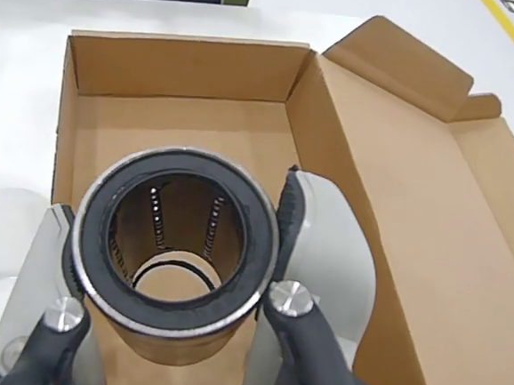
<question>Tell me the width of the hollow steel bearing in the real world. Use inches. Return JSON.</question>
<answer>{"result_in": 2.1}</answer>
